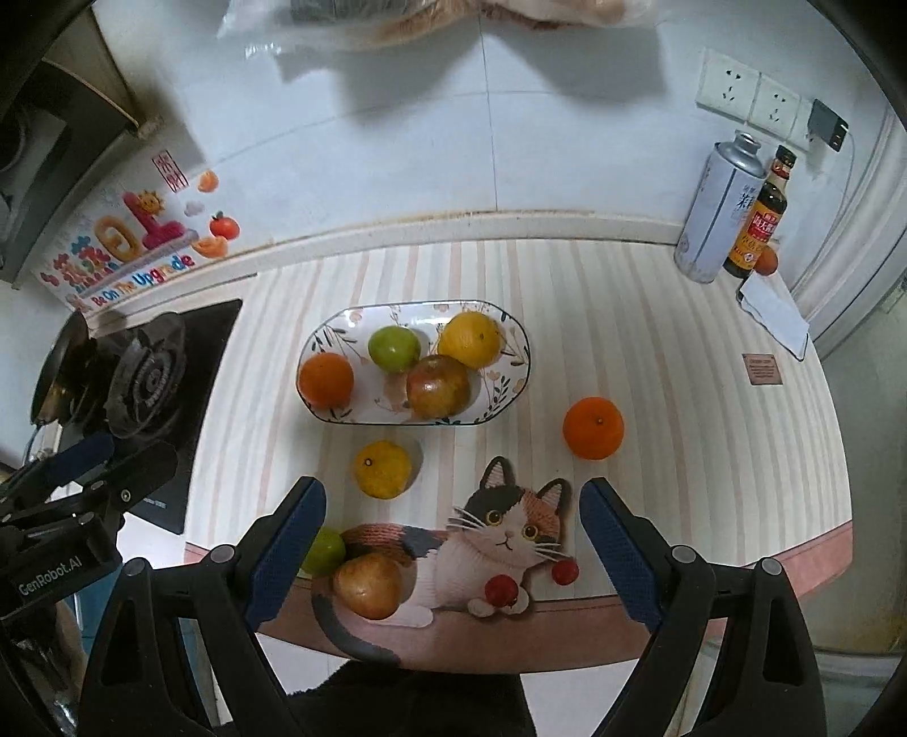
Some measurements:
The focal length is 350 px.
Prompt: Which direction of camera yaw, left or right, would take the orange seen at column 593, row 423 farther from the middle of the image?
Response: left

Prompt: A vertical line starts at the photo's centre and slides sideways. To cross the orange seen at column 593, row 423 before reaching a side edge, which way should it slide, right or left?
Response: right

